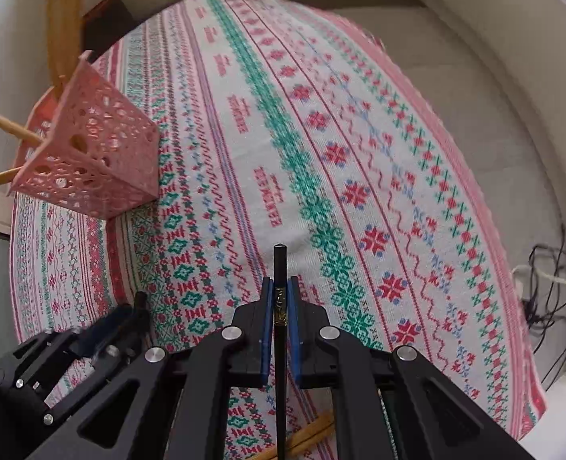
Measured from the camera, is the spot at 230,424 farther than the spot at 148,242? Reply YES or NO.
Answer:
NO
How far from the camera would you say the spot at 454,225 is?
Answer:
123 millimeters
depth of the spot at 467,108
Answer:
391 millimeters
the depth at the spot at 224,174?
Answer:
160 millimeters
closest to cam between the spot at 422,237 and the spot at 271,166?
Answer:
the spot at 422,237
